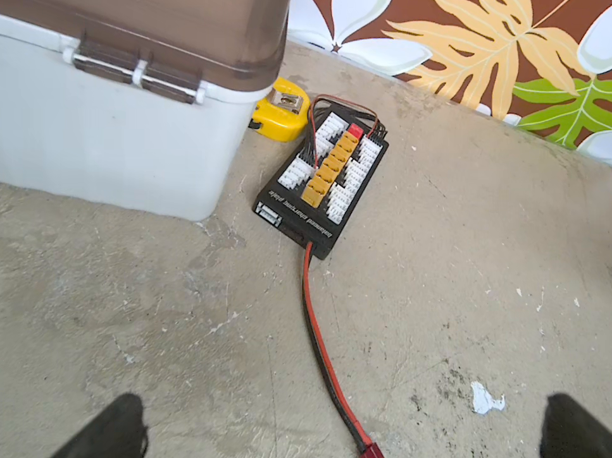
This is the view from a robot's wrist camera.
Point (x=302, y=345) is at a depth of 29 cm.
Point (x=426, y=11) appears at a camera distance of 45 cm.
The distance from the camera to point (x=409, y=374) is 31 cm.
